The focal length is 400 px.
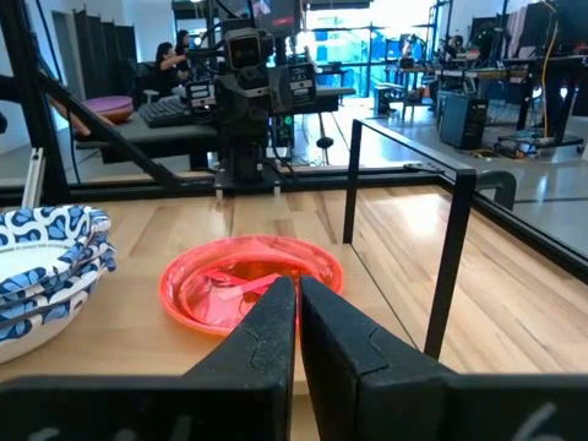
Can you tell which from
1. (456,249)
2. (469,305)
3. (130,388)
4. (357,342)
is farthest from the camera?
(469,305)

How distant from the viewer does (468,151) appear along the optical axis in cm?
430.8

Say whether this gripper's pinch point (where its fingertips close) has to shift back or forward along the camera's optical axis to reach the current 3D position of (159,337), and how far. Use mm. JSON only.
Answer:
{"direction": "forward", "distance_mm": 186}

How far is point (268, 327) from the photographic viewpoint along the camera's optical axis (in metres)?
0.073

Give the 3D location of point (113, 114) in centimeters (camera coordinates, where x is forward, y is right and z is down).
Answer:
(118.2, -56.0, -32.8)

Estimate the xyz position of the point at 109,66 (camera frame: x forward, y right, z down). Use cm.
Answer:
(404.2, -195.6, -163.2)

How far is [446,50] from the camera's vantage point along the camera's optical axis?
4.272 meters

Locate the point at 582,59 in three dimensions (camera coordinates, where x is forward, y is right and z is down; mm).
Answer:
(3896, 2671, -1497)

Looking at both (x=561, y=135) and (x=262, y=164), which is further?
(x=561, y=135)

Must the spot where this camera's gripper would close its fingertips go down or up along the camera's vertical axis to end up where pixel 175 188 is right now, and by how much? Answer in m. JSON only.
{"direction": "up", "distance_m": 0.082}

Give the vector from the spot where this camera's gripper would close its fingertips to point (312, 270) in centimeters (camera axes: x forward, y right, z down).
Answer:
(26.7, 1.6, 2.8)

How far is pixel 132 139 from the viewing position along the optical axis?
1009mm

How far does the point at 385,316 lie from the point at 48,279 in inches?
9.59

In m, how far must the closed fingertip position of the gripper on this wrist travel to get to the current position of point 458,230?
0.146

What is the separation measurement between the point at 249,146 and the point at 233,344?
691 mm

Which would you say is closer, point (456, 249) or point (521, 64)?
point (456, 249)

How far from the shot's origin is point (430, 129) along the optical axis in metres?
4.734

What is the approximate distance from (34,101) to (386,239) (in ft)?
2.070

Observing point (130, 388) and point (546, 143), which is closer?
point (130, 388)

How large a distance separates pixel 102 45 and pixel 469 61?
3.880 m

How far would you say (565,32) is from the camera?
12.927 ft

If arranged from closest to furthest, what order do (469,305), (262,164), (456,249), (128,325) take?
(456,249)
(128,325)
(469,305)
(262,164)

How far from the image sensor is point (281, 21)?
106.5 cm

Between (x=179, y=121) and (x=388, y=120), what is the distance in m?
4.020

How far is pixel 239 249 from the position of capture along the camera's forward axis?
0.411m

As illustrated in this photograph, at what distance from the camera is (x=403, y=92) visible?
4583 millimetres

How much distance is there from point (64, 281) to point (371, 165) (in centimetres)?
72.1
